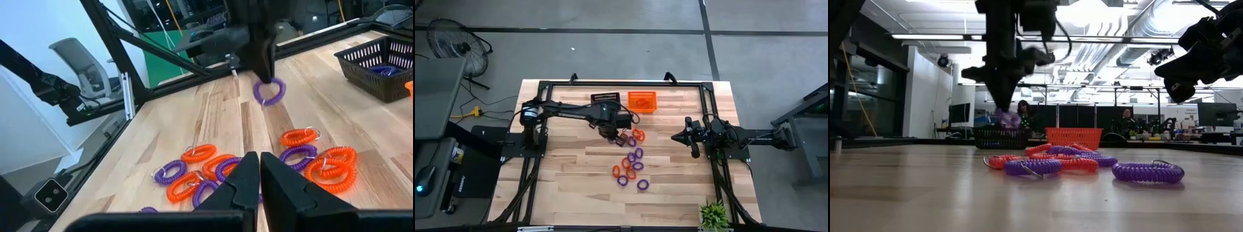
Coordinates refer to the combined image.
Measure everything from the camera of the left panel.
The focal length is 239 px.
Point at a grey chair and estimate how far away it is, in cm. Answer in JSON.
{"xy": [81, 68], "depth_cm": 265.9}
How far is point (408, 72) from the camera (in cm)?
33.5
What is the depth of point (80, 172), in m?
0.473
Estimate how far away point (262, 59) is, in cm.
34.2
